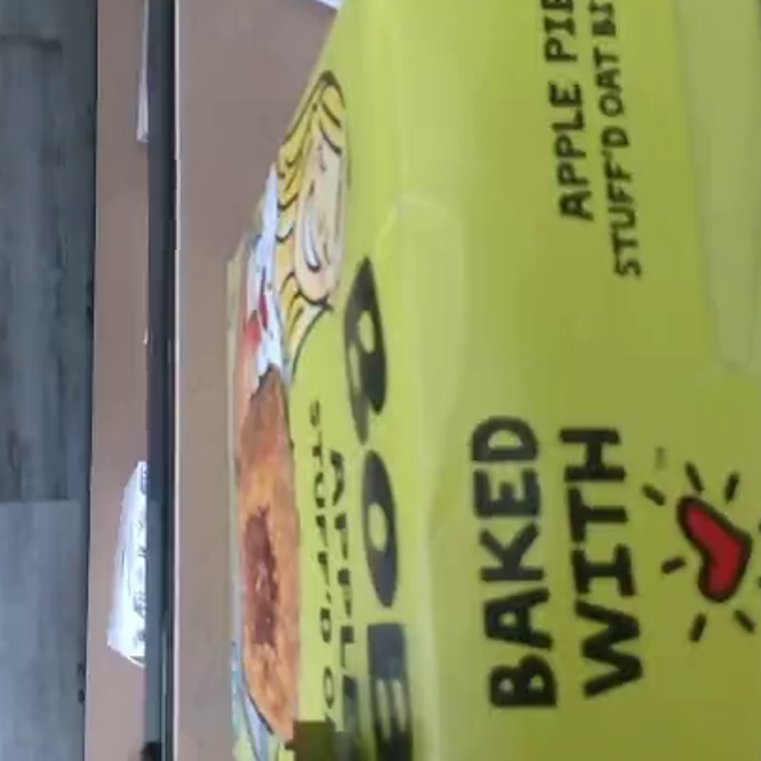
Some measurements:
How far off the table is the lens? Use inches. 10.4
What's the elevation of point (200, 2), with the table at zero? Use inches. 0.0
